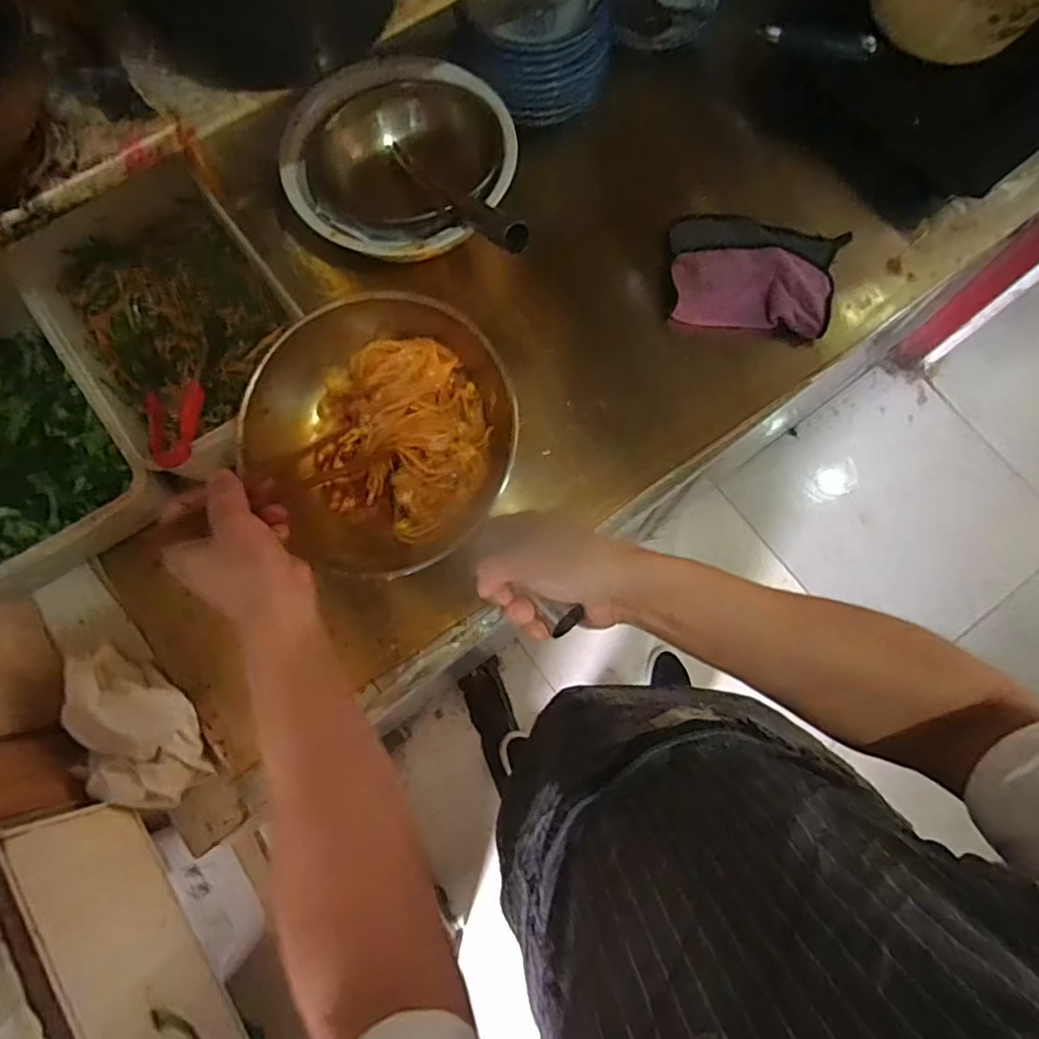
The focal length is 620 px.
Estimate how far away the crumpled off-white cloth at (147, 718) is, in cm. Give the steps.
Opposite edges: (113, 647), (114, 806)
True size ≈ 15.2 cm
Size in pixels = √((114 − 113)² + (806 − 647)²) = 159 px
Depth = focal length × true size ÷ size in pixels = 620 × 15.2 ÷ 159 = 59.3 cm
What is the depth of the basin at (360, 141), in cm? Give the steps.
Opposite edges: (278, 155), (519, 155)
True size ≈ 27.7 cm
Size in pixels = 519 − 278 = 241 px
Depth = focal length × true size ÷ size in pixels = 620 × 27.7 ÷ 241 = 71.3 cm
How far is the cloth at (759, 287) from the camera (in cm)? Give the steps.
Opposite edges: (669, 264), (834, 290)
True size ≈ 20.0 cm
Size in pixels = √((834 − 669)² + (290 − 264)²) = 167 px
Depth = focal length × true size ÷ size in pixels = 620 × 20.0 ÷ 167 = 74.3 cm
